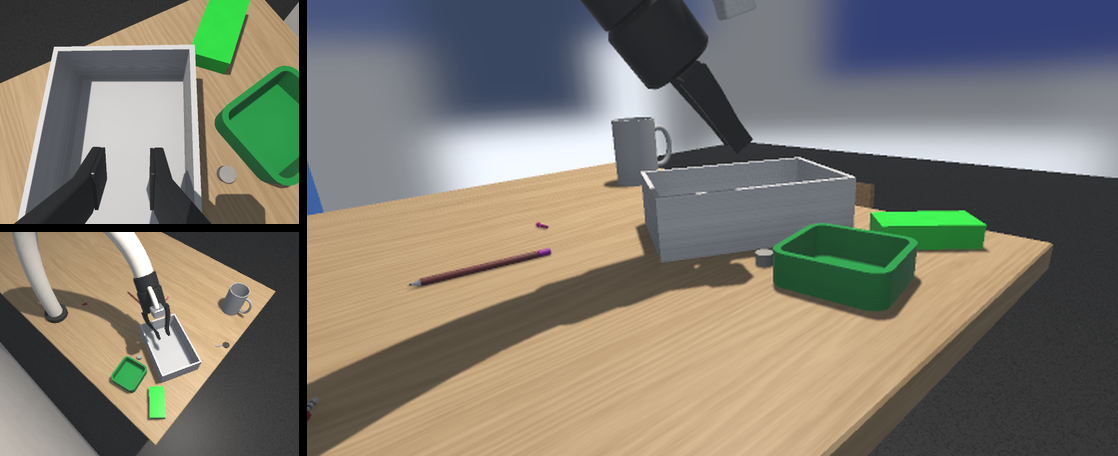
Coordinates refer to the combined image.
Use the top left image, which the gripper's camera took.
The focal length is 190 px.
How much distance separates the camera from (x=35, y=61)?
1175mm

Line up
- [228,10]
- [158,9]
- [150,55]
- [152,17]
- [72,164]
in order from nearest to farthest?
[150,55] → [72,164] → [228,10] → [152,17] → [158,9]

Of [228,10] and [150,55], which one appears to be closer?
[150,55]

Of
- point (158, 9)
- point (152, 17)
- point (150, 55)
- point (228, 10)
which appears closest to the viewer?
point (150, 55)

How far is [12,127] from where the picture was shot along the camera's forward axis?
0.243 m

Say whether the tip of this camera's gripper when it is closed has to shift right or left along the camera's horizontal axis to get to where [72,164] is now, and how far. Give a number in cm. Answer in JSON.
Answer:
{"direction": "left", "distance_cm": 7.6}

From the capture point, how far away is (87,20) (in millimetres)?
1239

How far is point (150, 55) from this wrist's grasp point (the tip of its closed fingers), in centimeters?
12.0

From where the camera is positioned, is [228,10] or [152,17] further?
[152,17]

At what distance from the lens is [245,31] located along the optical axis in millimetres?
262

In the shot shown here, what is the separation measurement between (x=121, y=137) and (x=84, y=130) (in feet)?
0.151

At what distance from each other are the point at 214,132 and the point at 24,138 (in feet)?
0.763

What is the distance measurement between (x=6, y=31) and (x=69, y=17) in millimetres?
427

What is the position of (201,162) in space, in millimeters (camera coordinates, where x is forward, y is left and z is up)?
(215, -59, -57)

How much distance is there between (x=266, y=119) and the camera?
0.725 ft

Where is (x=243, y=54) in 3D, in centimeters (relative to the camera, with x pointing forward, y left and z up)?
(25.1, -12.3, 7.6)

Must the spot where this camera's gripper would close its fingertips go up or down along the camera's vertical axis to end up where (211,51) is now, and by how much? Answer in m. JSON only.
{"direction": "up", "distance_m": 0.104}

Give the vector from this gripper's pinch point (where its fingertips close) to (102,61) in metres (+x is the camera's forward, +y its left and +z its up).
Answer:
(0.094, 0.039, 0.087)

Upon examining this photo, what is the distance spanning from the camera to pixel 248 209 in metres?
0.198

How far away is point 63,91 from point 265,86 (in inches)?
9.30

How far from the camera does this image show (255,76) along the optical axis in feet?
0.791

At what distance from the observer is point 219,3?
0.247m

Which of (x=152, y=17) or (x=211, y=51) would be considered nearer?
(x=211, y=51)

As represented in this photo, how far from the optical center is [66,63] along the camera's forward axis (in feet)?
0.689

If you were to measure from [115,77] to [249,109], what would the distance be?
6.63 inches

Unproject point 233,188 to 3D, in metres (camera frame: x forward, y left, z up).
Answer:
(0.205, -0.090, -0.082)

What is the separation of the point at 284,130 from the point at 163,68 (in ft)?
0.503
